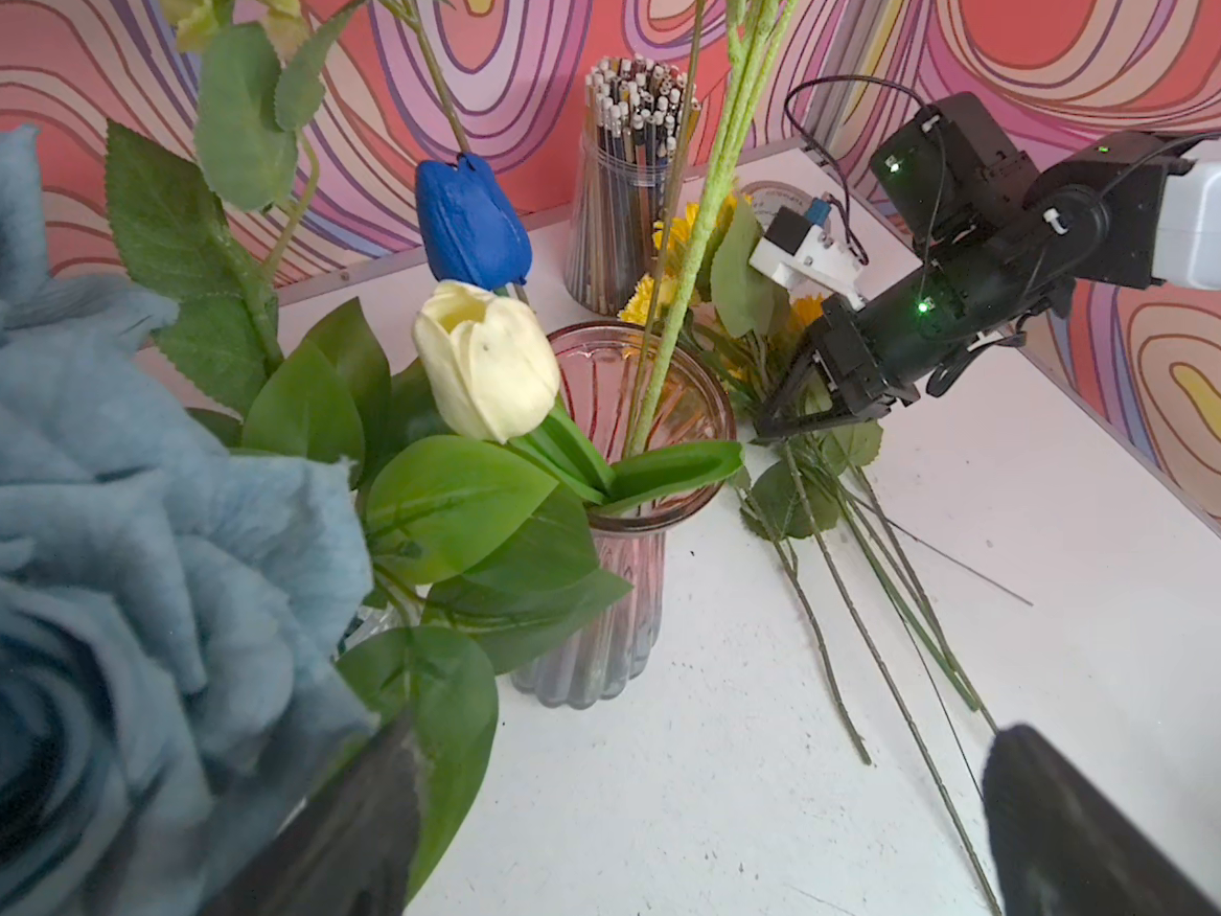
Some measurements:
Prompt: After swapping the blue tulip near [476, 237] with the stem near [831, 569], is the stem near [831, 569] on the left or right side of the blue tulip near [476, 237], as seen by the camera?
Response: Left

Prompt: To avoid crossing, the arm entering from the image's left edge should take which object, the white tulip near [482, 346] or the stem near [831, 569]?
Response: The white tulip

